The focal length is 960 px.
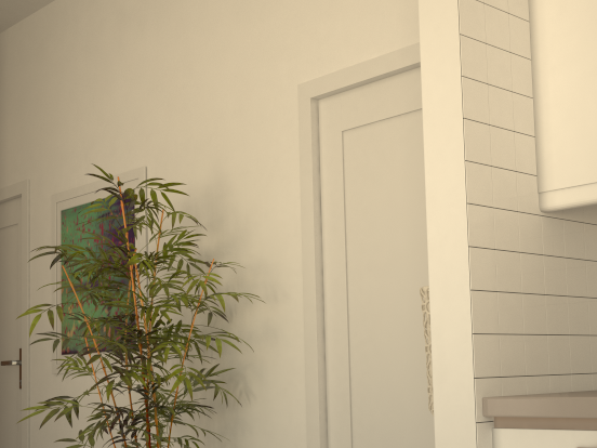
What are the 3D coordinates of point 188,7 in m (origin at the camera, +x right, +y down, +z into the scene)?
(-0.45, -0.90, 4.07)

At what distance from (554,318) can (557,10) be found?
0.74m

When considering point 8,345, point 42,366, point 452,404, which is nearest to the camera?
point 452,404

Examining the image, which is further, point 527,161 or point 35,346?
point 35,346

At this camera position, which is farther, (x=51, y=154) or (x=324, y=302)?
(x=51, y=154)

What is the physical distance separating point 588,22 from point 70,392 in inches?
124

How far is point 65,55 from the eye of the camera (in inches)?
190

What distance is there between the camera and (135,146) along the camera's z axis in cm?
429

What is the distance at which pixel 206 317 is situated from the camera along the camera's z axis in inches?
150

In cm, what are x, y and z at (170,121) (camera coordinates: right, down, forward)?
(-54, -43, 410)

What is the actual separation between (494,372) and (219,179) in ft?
6.36

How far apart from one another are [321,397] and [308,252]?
51 centimetres

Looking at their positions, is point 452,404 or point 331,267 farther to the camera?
point 331,267

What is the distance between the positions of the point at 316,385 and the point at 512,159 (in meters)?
1.33

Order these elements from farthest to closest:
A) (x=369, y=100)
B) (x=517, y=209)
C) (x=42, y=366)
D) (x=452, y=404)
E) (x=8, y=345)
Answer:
(x=8, y=345) > (x=42, y=366) > (x=369, y=100) > (x=517, y=209) > (x=452, y=404)

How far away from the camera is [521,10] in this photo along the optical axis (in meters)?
2.36

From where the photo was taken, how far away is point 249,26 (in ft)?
12.3

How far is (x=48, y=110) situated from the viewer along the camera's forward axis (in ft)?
16.1

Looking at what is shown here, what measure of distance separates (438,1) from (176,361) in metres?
2.17

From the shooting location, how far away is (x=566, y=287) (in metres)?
2.34

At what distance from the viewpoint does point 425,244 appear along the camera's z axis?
3.04 metres

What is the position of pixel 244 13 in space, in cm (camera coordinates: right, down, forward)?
(-20, -81, 378)

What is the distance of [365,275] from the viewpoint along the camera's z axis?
323 cm
